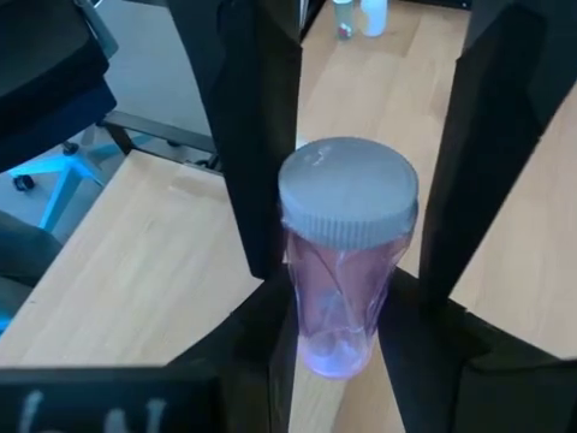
> Which of the two, the spot at (x=335, y=143) or the spot at (x=254, y=284), is further from the camera?
[a] the spot at (x=335, y=143)
[b] the spot at (x=254, y=284)
b
> Please tell me whether the spot at (x=314, y=87) or the spot at (x=141, y=142) is farther from the camera.
[a] the spot at (x=314, y=87)
[b] the spot at (x=141, y=142)
a
> how far the spot at (x=314, y=356) from the spot at (x=344, y=75)
[a] 30cm
[b] 45cm
[c] 68cm
b
> How far do you reckon the spot at (x=335, y=143) is from the spot at (x=141, y=142)?
[a] 24cm
[b] 5cm
[c] 49cm
[d] 11cm
a
> Is the spot at (x=344, y=75) located more distant from the camera compared to the spot at (x=257, y=347)?
[a] Yes
[b] No
a
> How far away from the viewer does the spot at (x=314, y=356) sit?
[a] 22cm
[b] 15cm
[c] 10cm
[d] 7cm
c
